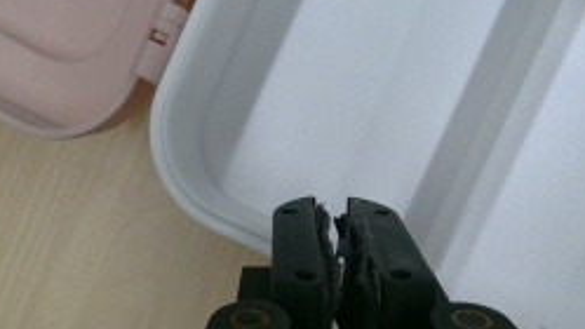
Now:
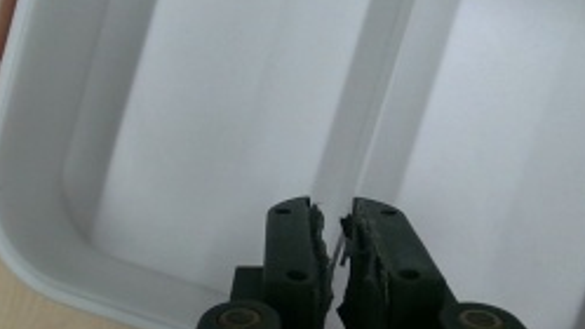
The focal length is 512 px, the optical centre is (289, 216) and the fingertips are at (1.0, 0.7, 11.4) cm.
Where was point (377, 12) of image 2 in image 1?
[508, 14]
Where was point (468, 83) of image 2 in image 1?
[584, 87]
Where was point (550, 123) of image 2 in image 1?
out of view
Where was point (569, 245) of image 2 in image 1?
out of view
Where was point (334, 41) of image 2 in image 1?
[466, 36]
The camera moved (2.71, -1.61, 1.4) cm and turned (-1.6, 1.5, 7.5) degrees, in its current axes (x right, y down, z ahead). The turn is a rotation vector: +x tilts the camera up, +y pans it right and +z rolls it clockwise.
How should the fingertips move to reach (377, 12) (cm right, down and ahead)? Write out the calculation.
Same point in image 1: (508, 14)
Lens distortion: small
Corrected for the turn = (508, 14) rotated by (1.6, -1.5, -7.5) degrees = (466, -27)
Disparity in x = 466 - 377 = 89 px
Pixels from centre = 466 - 289 = 177 px
Depth = (focal length · move right - pixels from centre · move ahead) / disparity = (512 · 2.71 - 177 · 1.4) / 89 = (1387.52 - 247.8) / 89 = 1139.72 / 89 = 12.8 cm
Right of the camera = (x - centre x) · depth / focal length = (377 - 289) · 12.8 / 512 = 2.2 cm
Down from the camera = (y - centre y) · depth / focal length = (12 - 216) · 12.8 / 512 = -5.1 cm
Offset = (right, down, depth) - fingertips = (2.2, -5.1, 12.8) - (1.0, 0.7, 11.4) = (1.2, -5.8, 1.4) cm
If I closed now, would that point be between the fingertips? no
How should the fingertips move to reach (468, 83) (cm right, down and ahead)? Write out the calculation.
Same point in image 1: (584, 87)
Lens distortion: small
Corrected for the turn = (584, 87) rotated by (1.6, -1.5, -7.5) degrees = (549, 37)
Disparity in x = 549 - 468 = 81 px
Pixels from centre = 549 - 289 = 260 px
Depth = (focal length · move right - pixels from centre · move ahead) / disparity = (512 · 2.71 - 260 · 1.4) / 81 = (1387.52 - 364) / 81 = 1023.52 / 81 = 12.6 cm
Right of the camera = (x - centre x) · depth / focal length = (468 - 289) · 12.6 / 512 = 4.4 cm
Down from the camera = (y - centre y) · depth / focal length = (83 - 216) · 12.6 / 512 = -3.3 cm
Offset = (right, down, depth) - fingertips = (4.4, -3.3, 12.6) - (1.0, 0.7, 11.4) = (3.4, -4.0, 1.2) cm
If I closed now, would that point be between the fingertips? no
